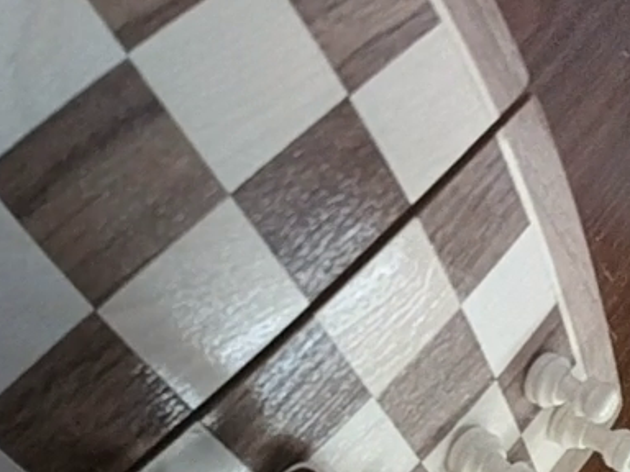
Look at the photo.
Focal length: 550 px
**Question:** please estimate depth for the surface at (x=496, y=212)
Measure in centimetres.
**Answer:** Roughly 13.0 cm

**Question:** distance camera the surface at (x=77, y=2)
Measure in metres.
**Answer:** Roughly 0.077 m

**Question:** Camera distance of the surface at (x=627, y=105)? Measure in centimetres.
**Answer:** Roughly 20.4 cm

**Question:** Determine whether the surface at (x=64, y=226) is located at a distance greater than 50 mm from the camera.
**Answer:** Yes

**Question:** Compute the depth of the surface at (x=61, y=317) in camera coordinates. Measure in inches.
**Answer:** Roughly 3.3 in

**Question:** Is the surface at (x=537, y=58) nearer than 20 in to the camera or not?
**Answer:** Yes

